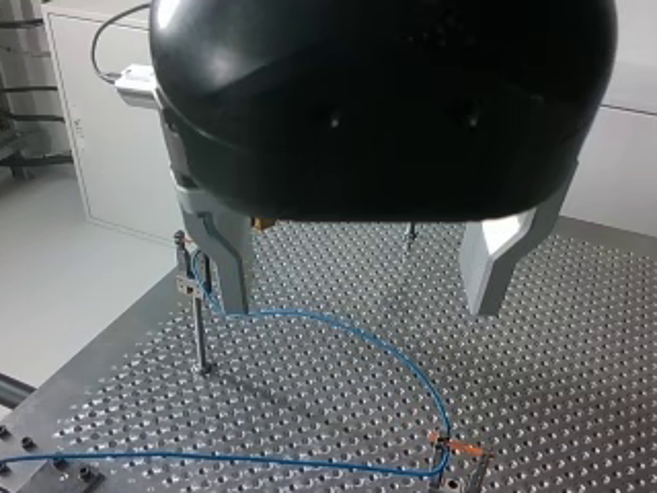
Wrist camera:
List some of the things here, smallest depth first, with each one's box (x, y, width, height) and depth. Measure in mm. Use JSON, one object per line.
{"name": "metal post", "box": [193, 255, 21, 121], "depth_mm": 658}
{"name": "white cabinet", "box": [45, 2, 138, 242], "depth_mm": 1904}

